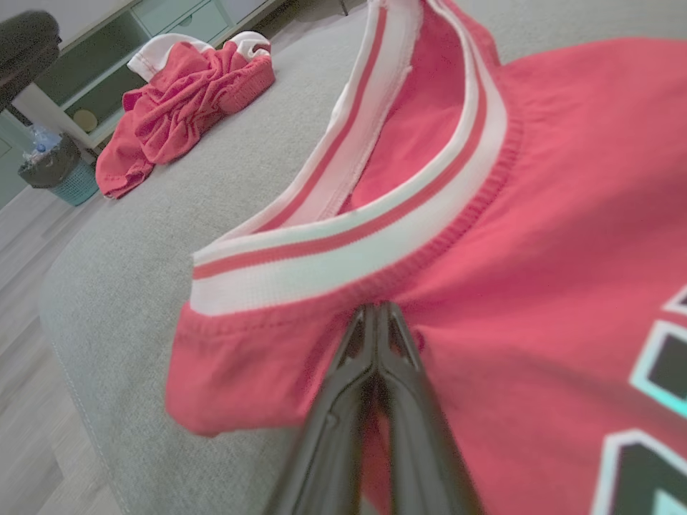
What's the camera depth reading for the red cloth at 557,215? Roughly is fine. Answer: 84mm
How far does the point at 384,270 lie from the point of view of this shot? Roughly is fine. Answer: 98mm
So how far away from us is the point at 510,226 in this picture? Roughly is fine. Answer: 92mm
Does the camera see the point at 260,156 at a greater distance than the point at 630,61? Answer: yes
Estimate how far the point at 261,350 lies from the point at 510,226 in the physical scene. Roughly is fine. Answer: 74mm
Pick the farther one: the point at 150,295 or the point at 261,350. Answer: the point at 150,295
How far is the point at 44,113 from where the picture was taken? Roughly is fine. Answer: 1596mm
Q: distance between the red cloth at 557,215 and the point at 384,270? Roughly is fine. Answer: 46mm
